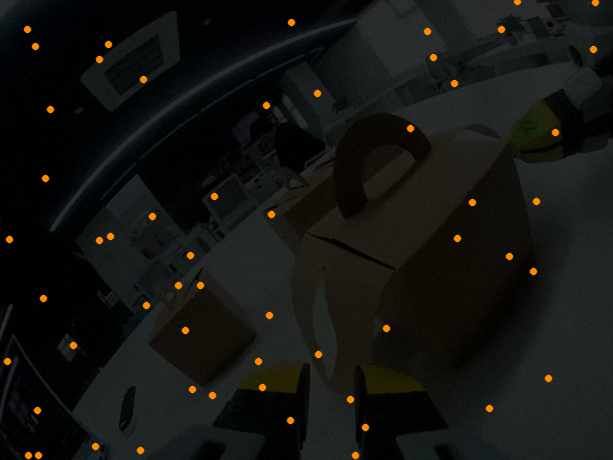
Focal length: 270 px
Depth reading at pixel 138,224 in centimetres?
330 cm
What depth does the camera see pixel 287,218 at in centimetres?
27 cm
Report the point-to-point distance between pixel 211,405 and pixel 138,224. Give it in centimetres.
389 cm
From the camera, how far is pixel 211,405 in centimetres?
21 cm
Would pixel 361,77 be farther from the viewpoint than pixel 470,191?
yes
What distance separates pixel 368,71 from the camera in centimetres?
487 cm
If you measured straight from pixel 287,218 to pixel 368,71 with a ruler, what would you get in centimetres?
589 cm
